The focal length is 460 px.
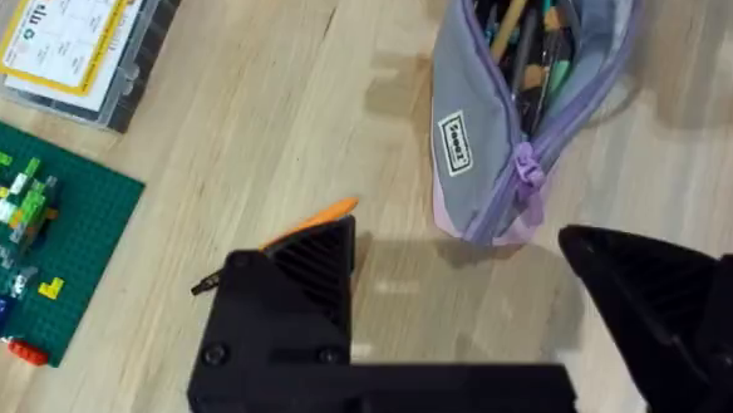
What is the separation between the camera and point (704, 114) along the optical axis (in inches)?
13.53

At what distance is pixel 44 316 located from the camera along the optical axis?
1.191 feet

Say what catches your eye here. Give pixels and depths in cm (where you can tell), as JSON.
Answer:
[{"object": "green brick baseplate", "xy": [34, 242], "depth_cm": 37.4}, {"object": "clear labelled case", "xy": [83, 33]}]

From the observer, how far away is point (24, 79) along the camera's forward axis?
0.363m

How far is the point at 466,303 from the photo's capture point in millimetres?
336

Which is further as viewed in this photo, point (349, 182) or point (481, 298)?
point (349, 182)

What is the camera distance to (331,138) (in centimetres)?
36.9

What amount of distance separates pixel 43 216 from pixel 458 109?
33.7cm

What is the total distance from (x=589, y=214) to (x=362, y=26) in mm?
232

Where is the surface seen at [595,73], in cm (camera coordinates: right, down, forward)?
(13.7, -8.0, 27.7)

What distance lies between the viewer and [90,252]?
370 millimetres

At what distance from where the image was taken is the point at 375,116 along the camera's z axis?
14.50 inches

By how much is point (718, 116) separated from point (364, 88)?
0.865 feet

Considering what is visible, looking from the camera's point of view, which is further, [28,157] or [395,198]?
[28,157]

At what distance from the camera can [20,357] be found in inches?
13.83

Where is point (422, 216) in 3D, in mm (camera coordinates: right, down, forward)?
(43, 8, 351)

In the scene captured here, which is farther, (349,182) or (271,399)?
(349,182)

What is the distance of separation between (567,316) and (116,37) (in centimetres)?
40.7
